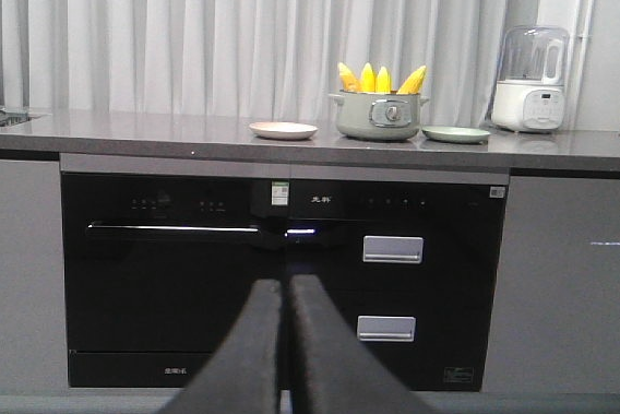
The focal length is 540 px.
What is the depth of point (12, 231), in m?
1.374
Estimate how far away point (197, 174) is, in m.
1.382
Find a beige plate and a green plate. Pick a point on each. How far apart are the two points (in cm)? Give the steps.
Beige plate: at (284, 130), depth ≈ 158.4 cm
Green plate: at (455, 134), depth ≈ 152.2 cm
Gap in the image plane ≈ 48.0 cm
Depth gap = 158.4 − 152.2 = 6.2 cm
Distance = √(gap in the image plane² + depth gap²) = √(48.0² + 6.2²) = 48.4 cm
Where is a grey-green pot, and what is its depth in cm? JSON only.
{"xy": [379, 117], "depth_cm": 145.7}
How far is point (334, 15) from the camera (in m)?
1.917
